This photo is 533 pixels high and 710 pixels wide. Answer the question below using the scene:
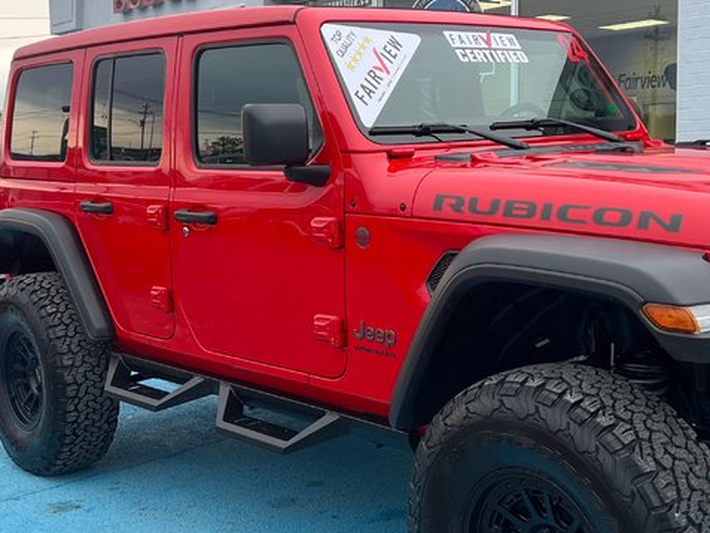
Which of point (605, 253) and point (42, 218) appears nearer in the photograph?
point (605, 253)

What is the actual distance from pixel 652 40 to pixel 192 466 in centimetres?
628

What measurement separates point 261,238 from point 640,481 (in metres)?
1.65

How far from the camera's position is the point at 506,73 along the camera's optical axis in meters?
3.68

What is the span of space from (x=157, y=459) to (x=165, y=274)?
1.36 m

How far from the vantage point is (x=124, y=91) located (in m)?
4.24

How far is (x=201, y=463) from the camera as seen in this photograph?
16.1 feet

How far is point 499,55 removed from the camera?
3.71 metres

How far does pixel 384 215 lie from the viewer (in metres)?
3.04

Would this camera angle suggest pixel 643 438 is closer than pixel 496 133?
Yes

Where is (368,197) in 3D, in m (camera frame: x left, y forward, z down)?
(-0.04, 3.09, -0.21)

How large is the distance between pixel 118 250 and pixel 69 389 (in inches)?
24.8

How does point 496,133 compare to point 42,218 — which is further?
point 42,218

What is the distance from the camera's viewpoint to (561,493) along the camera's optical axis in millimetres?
2451

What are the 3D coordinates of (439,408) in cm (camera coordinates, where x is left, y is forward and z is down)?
(-26, 308, 43)

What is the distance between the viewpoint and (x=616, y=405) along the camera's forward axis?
2.38 metres

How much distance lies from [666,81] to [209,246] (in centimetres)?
642

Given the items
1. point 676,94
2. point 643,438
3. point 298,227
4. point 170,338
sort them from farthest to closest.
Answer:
point 676,94
point 170,338
point 298,227
point 643,438

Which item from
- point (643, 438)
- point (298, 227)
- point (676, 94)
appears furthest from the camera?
point (676, 94)

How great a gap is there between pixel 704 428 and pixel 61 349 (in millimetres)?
2693

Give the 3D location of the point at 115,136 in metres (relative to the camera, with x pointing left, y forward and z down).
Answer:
(0.99, 4.29, -0.54)

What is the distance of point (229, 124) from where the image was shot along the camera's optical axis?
146 inches

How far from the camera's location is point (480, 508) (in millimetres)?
2686
